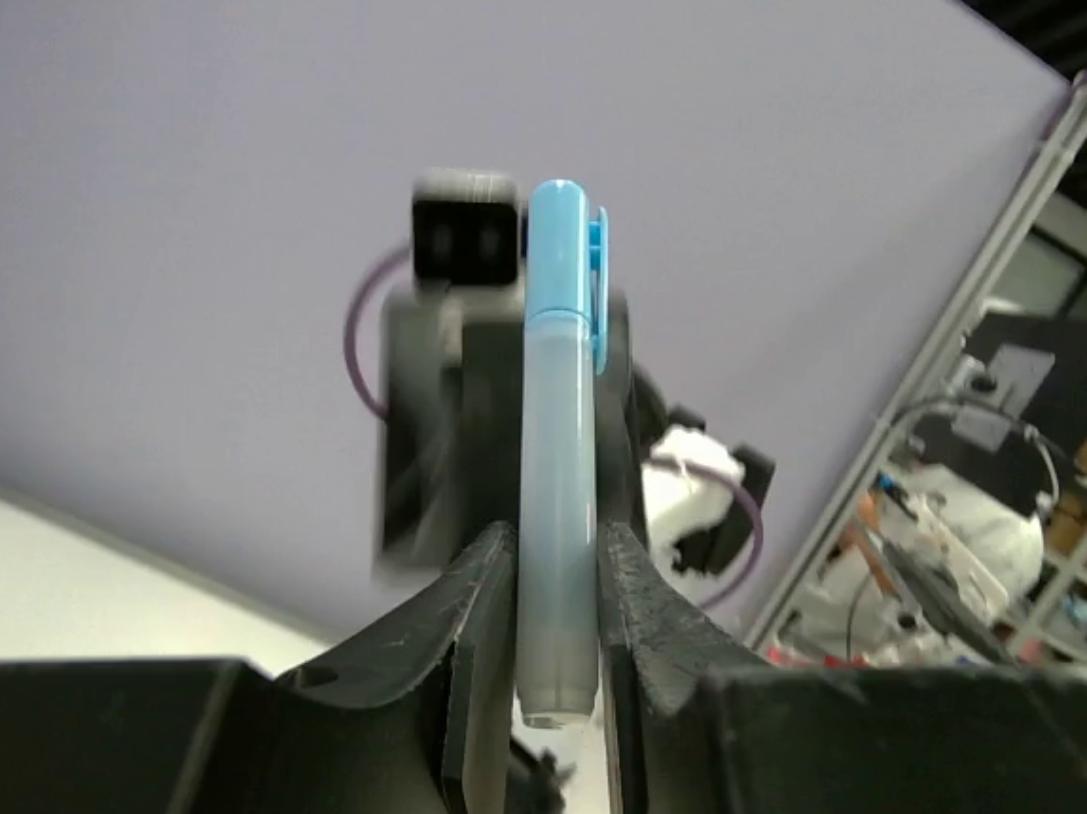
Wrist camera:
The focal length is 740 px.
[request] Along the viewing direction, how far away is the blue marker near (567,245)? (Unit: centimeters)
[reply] 15.7
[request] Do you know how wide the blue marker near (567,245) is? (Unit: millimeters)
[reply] 14
